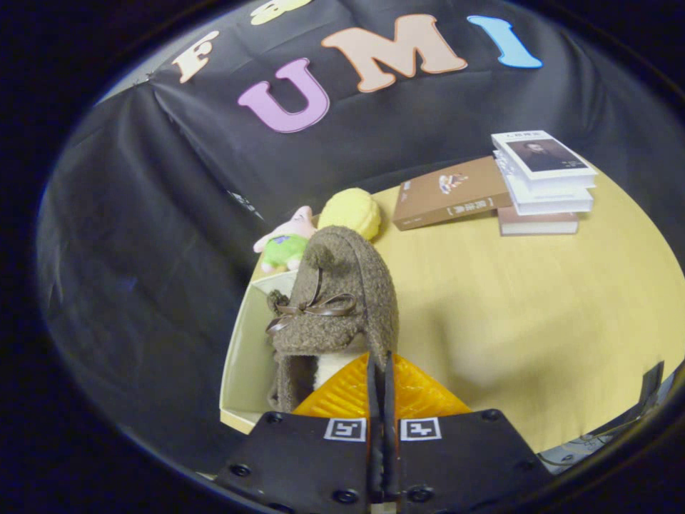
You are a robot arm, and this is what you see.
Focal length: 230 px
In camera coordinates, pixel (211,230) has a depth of 809 mm.
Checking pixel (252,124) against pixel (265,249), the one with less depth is pixel (265,249).
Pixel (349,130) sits 697 mm from the camera.
